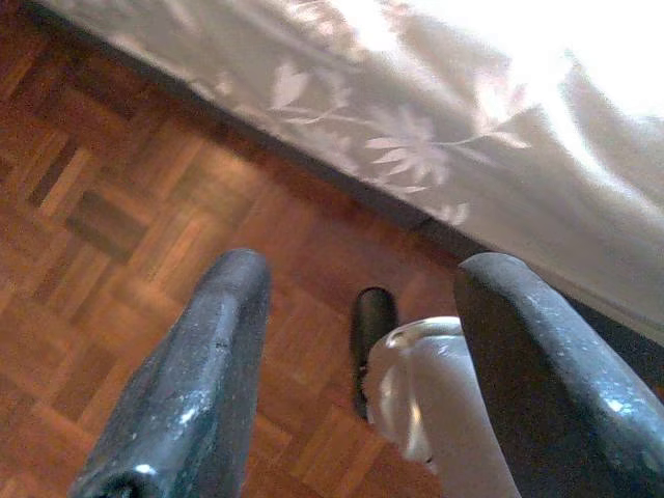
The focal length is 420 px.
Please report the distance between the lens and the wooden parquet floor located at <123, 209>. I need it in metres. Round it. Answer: 0.70 m
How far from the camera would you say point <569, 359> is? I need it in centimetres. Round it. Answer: 6 cm
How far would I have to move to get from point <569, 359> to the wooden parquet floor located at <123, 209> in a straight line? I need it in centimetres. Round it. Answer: 74 cm
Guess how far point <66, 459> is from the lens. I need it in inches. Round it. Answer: 27 in
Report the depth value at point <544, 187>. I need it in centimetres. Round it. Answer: 29 cm
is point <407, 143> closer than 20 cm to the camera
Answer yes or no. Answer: No
